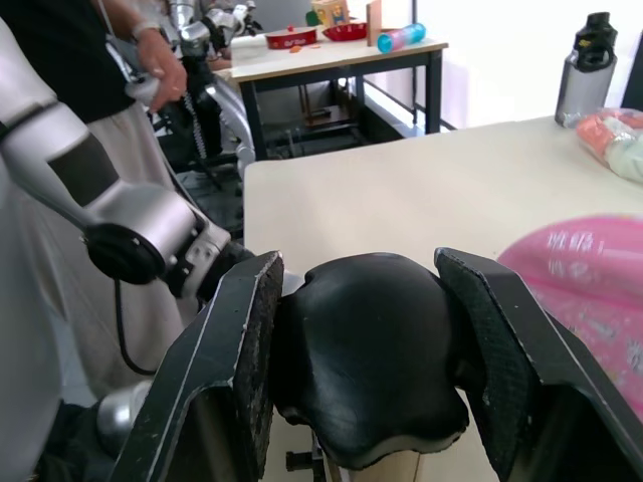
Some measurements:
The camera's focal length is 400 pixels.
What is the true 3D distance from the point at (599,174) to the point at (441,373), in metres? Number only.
0.735
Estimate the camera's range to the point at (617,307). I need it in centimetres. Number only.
22.8
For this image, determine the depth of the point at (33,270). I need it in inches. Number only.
11.4
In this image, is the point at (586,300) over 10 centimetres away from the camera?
yep
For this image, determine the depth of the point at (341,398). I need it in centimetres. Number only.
6.8
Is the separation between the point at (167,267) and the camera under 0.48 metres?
yep
